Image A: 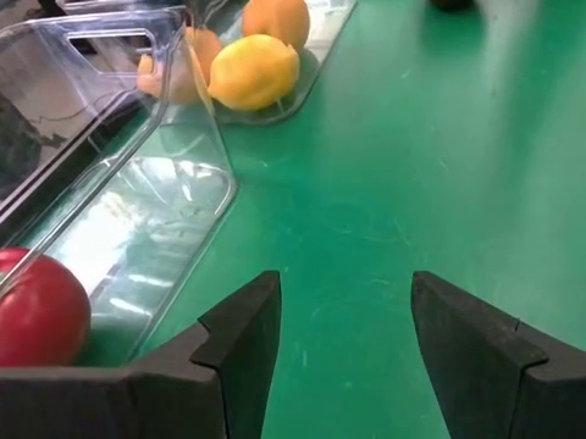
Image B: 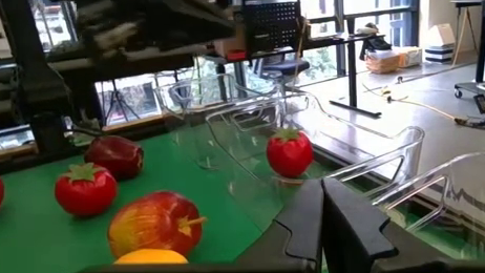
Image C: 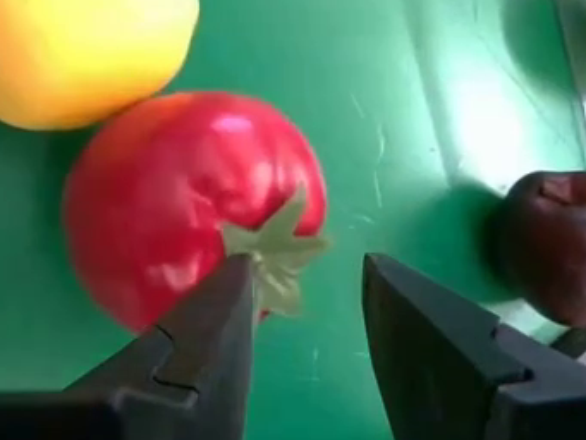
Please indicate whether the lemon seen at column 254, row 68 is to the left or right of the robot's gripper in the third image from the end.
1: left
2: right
1

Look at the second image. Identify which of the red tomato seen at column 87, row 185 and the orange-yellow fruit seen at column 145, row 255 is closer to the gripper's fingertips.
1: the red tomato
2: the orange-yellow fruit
2

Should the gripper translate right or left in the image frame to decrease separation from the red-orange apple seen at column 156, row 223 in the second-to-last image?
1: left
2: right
1

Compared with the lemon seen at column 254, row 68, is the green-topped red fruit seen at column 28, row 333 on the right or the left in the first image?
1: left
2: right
1

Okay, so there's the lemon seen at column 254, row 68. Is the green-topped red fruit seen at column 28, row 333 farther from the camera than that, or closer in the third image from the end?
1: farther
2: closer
2

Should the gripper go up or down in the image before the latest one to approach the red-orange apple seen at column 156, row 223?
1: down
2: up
1

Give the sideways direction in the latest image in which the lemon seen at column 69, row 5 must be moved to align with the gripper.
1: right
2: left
1

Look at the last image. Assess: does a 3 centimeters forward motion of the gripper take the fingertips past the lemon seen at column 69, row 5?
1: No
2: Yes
1

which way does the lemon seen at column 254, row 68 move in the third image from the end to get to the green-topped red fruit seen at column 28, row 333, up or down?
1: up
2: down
2

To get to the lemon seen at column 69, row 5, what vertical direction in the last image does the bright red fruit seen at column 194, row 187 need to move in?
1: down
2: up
2

